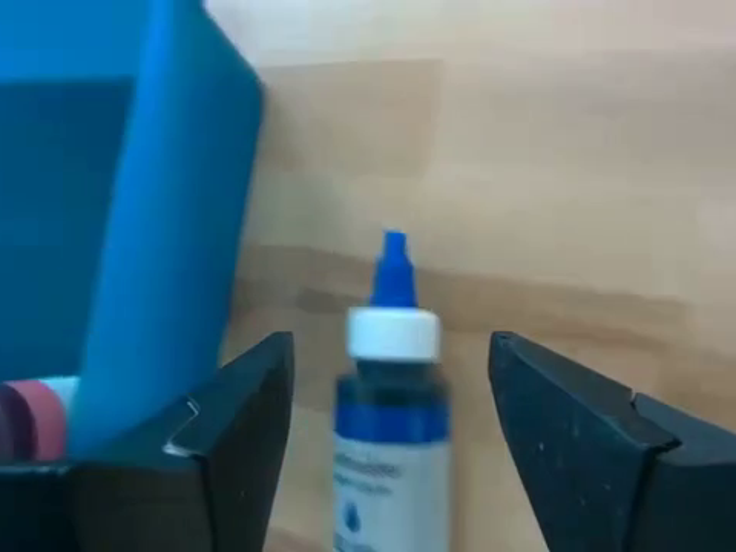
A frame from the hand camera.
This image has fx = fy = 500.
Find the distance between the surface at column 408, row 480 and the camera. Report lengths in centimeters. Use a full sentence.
Looking through the camera, the surface at column 408, row 480 is about 13 centimeters away.
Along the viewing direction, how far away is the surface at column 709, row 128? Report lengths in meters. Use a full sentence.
The surface at column 709, row 128 appears at a camera distance of 0.15 meters.
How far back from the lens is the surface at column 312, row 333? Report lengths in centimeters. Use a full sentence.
The camera is separated from the surface at column 312, row 333 by 19 centimeters.
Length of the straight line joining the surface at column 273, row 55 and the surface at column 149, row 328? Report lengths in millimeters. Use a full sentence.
The estimated distance from the surface at column 149, row 328 to the surface at column 273, row 55 is 122 millimeters.
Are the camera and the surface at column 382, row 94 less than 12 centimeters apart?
no
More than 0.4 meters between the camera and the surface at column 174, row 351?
no
